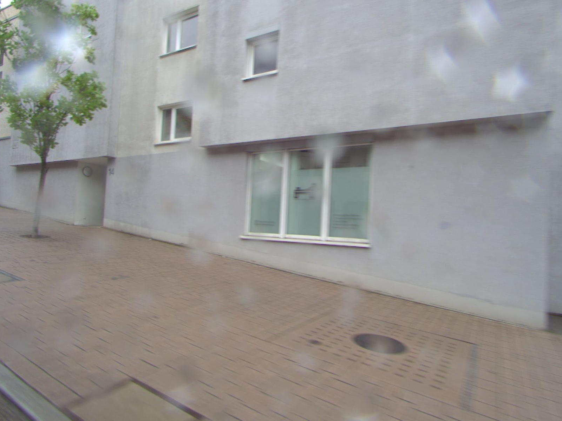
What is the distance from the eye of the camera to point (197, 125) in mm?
10155

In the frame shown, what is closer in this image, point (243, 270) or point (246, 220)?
point (243, 270)

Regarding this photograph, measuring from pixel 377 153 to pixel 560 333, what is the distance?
4.46 meters

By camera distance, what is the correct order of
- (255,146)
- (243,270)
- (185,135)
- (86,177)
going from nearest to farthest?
(243,270) → (255,146) → (185,135) → (86,177)

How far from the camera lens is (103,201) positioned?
559 inches

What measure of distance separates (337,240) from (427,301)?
2.21 m

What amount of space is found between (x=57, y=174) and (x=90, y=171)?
165 centimetres

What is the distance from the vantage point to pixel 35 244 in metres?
8.09

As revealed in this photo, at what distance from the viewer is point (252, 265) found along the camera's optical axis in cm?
846

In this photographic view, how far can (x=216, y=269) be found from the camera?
760cm

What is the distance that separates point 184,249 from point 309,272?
3866mm

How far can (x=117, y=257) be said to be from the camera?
762 cm

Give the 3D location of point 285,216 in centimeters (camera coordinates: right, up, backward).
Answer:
(11, -16, -850)

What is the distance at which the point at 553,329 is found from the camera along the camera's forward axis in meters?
5.82

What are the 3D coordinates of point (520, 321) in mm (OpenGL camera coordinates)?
(4082, -1812, -5734)

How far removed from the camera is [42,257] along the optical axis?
6926 millimetres

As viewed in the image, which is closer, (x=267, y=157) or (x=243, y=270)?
(x=243, y=270)

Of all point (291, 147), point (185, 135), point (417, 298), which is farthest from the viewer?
point (185, 135)

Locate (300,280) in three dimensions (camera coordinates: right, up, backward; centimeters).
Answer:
(43, -148, -752)

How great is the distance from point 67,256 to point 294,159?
537 cm

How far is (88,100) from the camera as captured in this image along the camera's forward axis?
32.6ft

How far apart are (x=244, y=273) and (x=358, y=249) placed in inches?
98.2

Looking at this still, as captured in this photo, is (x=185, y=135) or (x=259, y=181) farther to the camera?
(x=185, y=135)
